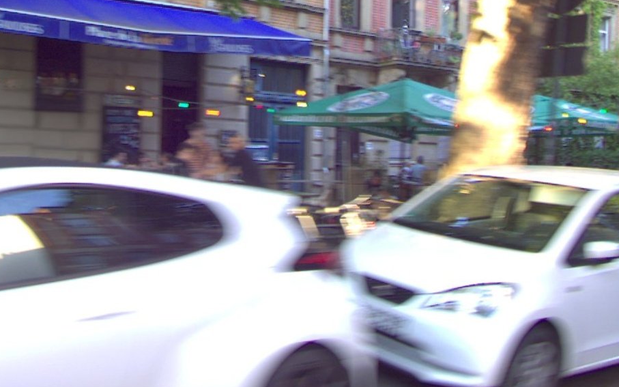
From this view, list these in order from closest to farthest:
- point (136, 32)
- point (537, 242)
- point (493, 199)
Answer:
1. point (537, 242)
2. point (493, 199)
3. point (136, 32)

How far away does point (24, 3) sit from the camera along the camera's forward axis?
11799mm

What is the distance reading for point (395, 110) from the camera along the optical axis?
1216 centimetres

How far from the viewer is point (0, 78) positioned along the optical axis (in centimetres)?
1255

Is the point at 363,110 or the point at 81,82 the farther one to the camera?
the point at 81,82

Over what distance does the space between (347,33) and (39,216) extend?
1779cm

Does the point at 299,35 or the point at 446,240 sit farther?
the point at 299,35

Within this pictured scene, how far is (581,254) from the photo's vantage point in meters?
4.88

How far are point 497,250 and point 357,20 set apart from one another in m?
16.3

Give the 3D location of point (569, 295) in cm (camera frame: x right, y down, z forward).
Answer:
(164, 63, 477)

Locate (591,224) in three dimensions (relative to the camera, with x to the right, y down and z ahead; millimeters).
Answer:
(2140, 223, 5737)

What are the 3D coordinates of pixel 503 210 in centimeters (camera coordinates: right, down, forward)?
(174, 14, 665)

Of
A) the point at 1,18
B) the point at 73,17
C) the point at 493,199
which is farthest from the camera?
the point at 73,17

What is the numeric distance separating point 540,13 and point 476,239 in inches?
137

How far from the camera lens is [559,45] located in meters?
8.23

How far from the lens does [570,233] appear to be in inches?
195

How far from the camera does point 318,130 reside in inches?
755

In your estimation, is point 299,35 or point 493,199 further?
point 299,35

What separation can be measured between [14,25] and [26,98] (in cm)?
287

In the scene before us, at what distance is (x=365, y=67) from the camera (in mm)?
20241

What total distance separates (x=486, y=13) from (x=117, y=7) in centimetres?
895

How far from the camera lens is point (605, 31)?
28705 mm

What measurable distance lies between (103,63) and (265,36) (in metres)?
3.75
